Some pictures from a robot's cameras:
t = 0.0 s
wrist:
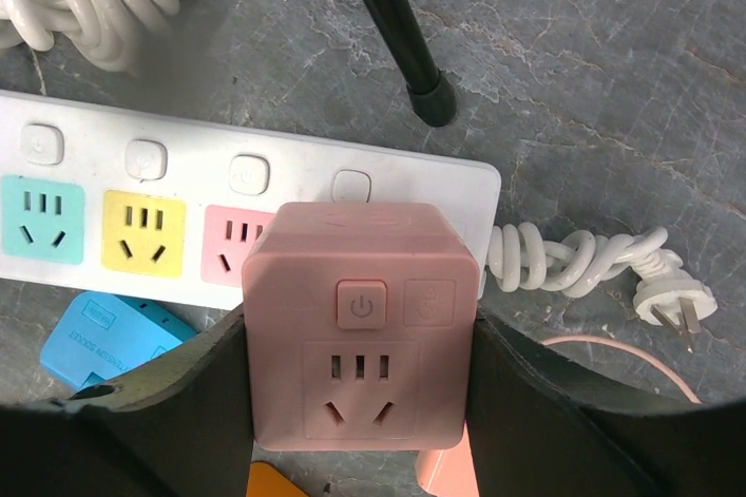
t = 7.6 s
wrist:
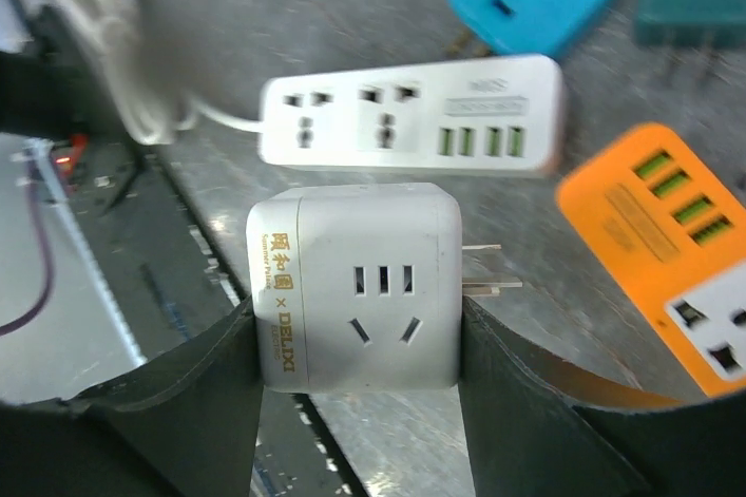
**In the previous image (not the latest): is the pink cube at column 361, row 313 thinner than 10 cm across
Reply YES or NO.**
YES.

